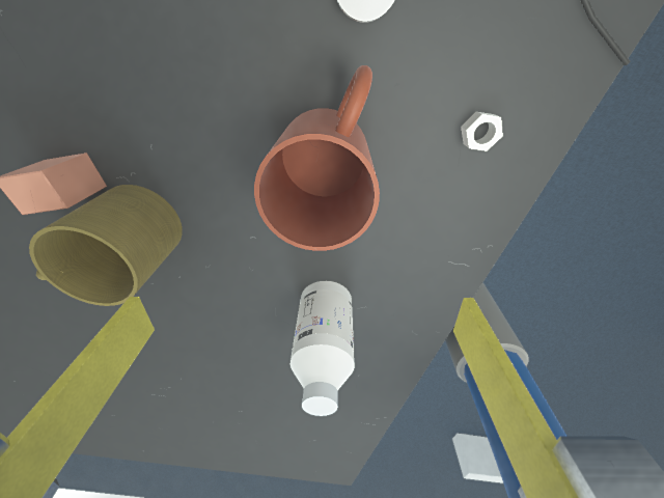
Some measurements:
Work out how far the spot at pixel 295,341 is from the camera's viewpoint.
about 28.5 centimetres
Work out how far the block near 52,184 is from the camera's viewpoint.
about 22.9 centimetres
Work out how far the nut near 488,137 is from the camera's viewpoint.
about 24.0 centimetres
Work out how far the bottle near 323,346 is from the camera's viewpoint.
about 26.3 centimetres
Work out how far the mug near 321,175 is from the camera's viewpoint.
about 26.4 centimetres
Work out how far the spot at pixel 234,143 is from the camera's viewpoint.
about 25.5 centimetres
